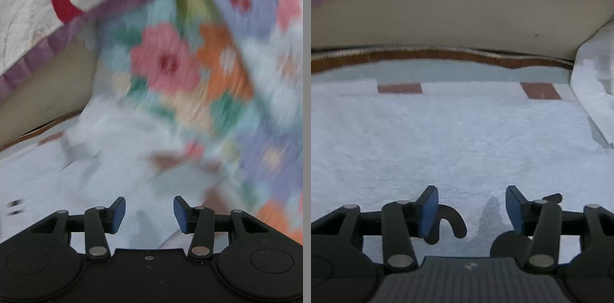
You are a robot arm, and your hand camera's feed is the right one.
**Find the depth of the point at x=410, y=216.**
Around 4.0in.

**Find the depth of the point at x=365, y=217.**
Around 3.8in.

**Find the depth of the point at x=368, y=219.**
Around 3.8in.

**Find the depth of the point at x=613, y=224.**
Around 3.2in.

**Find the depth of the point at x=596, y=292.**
Around 1.9in.

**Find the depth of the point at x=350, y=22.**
Around 7.6in.

